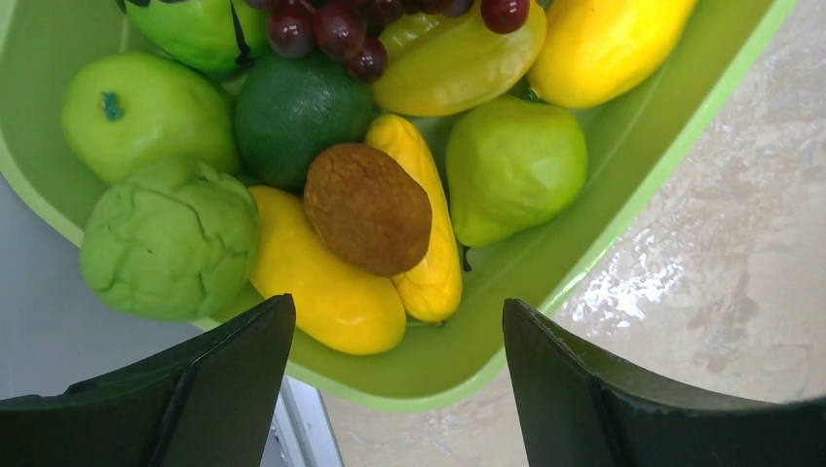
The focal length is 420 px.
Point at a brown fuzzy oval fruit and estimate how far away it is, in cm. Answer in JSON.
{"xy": [368, 209], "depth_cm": 17.8}
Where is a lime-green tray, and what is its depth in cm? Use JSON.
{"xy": [58, 33], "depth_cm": 19.2}
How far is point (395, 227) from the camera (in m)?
0.179
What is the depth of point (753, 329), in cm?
28.5
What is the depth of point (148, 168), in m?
0.171
